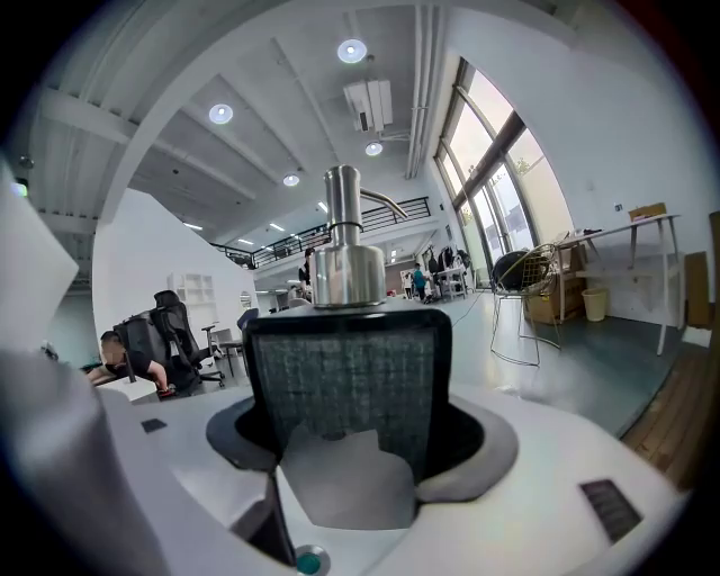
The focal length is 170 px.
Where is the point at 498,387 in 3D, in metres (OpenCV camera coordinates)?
(0.786, 0.510, 0.732)

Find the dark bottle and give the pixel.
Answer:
(344, 359)

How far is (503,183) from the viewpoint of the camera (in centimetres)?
215.2

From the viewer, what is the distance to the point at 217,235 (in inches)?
257.74

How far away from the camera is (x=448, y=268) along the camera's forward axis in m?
4.34

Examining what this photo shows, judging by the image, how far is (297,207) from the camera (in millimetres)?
6560

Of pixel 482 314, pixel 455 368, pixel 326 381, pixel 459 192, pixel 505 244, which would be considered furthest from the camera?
pixel 459 192

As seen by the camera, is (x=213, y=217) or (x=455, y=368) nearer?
(x=455, y=368)

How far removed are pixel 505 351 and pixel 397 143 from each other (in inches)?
251.66

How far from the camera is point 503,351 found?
3.440ft

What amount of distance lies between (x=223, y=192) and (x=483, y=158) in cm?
808.6

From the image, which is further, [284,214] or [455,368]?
[284,214]

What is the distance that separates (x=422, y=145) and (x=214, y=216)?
8.33 metres

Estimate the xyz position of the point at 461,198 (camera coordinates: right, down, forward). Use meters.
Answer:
(2.640, -2.537, 3.647)

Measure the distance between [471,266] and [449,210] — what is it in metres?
1.70

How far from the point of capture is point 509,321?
1.55 meters

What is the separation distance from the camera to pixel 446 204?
425.9cm

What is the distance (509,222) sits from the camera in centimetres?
238.2
